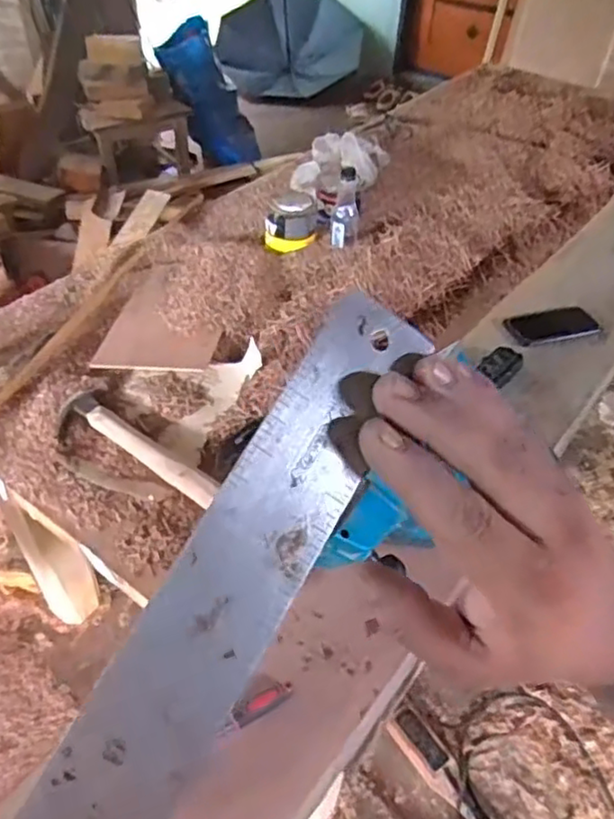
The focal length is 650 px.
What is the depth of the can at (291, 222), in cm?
133.9
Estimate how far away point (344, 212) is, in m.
1.28
